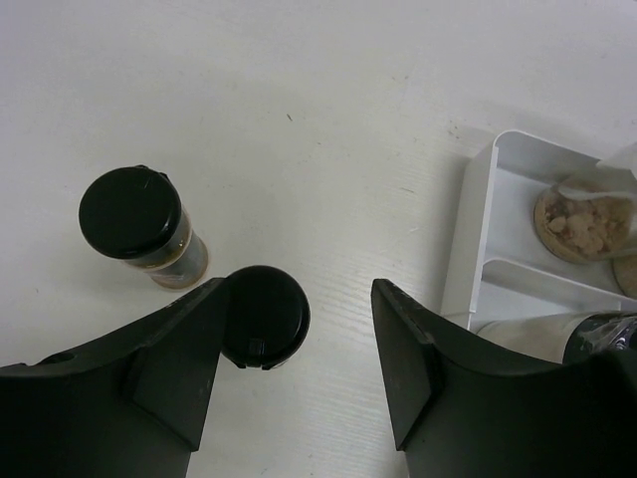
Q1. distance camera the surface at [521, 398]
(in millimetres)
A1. 46 millimetres or so.

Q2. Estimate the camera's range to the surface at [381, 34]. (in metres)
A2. It's about 0.329 metres away.

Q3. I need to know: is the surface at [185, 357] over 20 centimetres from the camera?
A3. No.

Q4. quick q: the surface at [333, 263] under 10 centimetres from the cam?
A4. No.

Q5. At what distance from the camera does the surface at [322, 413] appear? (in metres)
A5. I'd estimate 0.246 metres.

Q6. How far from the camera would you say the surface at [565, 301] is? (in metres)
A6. It's 0.276 metres away.

